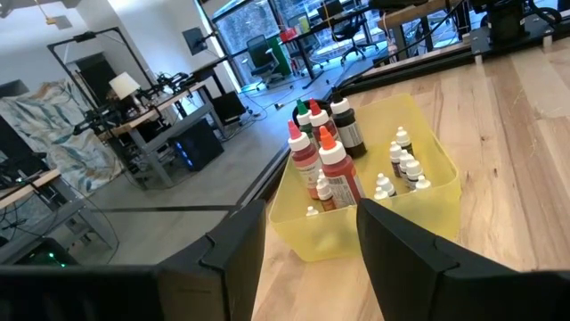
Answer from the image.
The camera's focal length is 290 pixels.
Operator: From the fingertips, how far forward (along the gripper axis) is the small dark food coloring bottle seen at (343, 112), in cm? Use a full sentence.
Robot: Along the tool axis, the small dark food coloring bottle seen at (343, 112) sits beyond the tool tip by 33.9 cm.
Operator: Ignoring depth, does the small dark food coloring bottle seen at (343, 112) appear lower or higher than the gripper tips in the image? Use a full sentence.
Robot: The small dark food coloring bottle seen at (343, 112) is higher in the image.
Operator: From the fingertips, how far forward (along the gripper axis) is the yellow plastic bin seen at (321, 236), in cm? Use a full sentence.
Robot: Along the tool axis, the yellow plastic bin seen at (321, 236) sits beyond the tool tip by 15.2 cm.
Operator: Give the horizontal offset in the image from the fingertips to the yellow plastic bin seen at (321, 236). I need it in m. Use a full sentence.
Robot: To line the gripper up with the yellow plastic bin seen at (321, 236), it needs to move 0.025 m to the right.
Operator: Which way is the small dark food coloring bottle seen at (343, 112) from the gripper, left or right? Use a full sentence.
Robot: Relative to my fingers, the small dark food coloring bottle seen at (343, 112) is on my right.
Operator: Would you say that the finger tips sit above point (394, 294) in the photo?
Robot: Yes.
